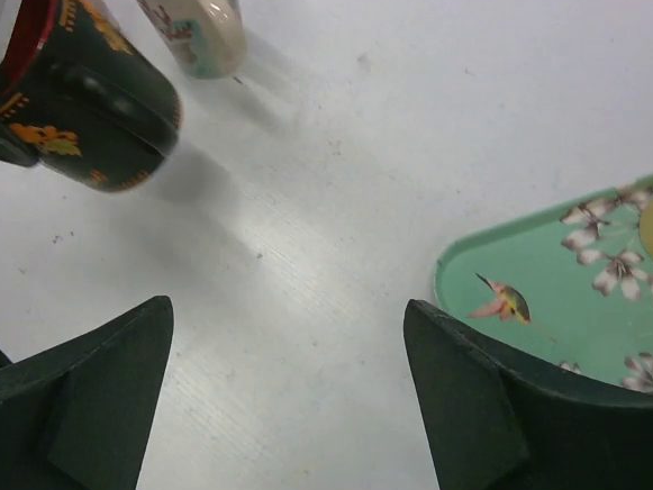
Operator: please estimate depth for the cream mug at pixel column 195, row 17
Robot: Roughly 359 millimeters from the viewpoint.
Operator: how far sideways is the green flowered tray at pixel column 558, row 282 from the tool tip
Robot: Close to 229 millimeters right.
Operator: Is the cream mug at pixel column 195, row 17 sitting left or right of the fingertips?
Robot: Hmm, left.
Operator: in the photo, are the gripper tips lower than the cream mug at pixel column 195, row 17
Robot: Yes.
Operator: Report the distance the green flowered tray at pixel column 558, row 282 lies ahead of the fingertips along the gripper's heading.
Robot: Estimated 144 millimeters.
